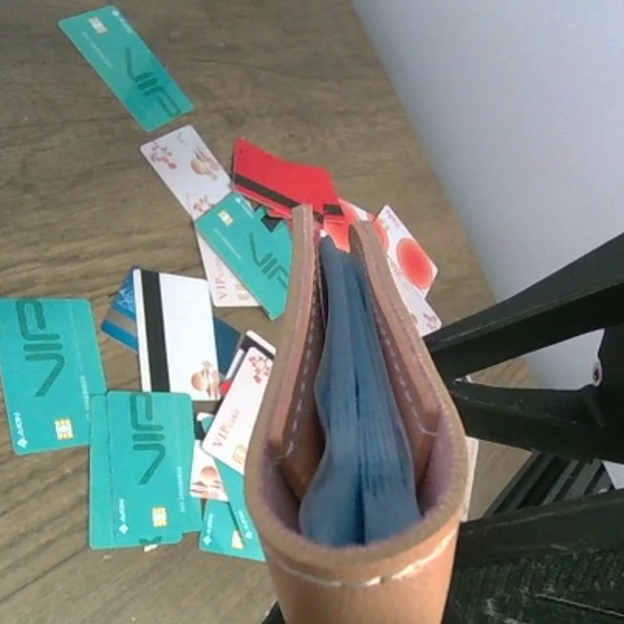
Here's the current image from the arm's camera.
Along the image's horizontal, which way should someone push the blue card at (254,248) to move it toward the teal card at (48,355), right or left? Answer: Left
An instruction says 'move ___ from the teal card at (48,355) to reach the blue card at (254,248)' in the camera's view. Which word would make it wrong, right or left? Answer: Left
